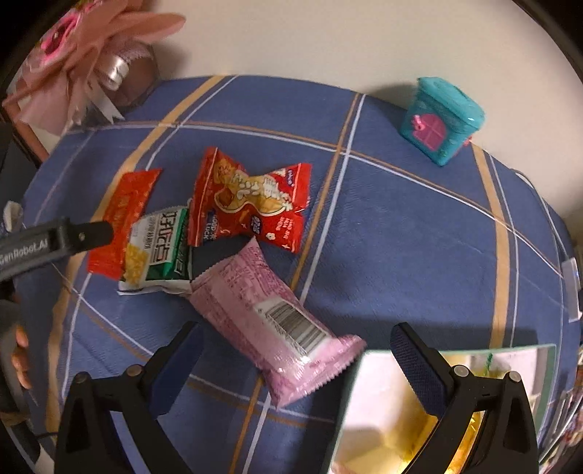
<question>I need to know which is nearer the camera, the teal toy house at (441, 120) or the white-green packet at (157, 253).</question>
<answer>the white-green packet</answer>
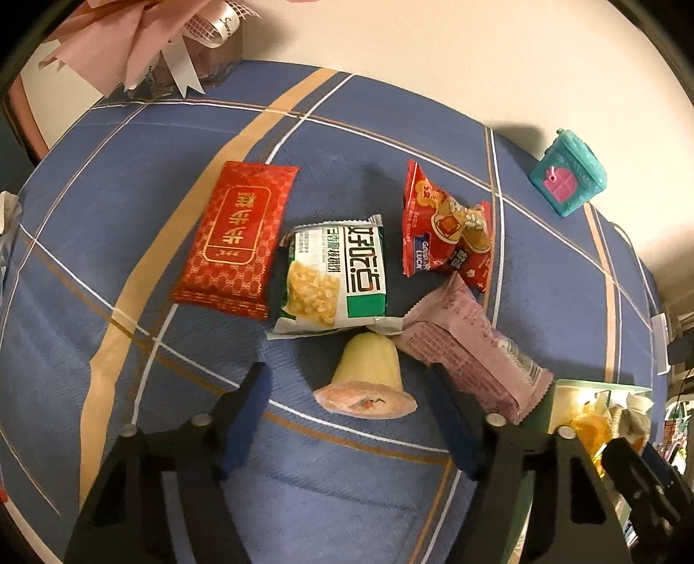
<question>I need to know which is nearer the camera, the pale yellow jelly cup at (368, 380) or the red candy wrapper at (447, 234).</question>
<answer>the pale yellow jelly cup</answer>
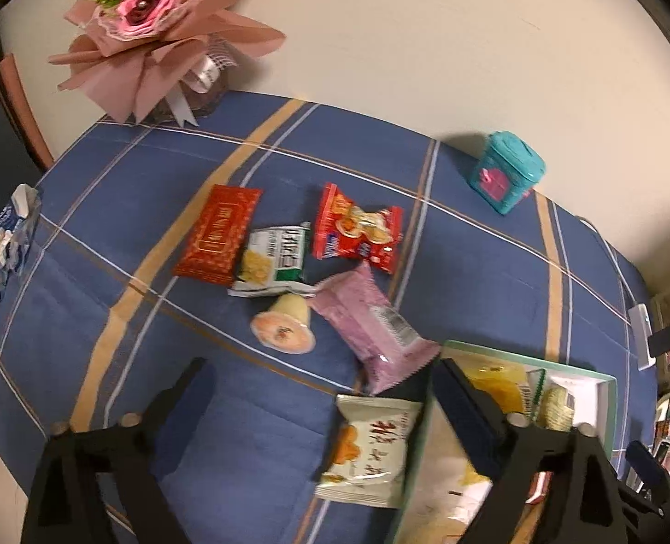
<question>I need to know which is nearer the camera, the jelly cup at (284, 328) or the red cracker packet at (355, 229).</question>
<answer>the jelly cup</answer>
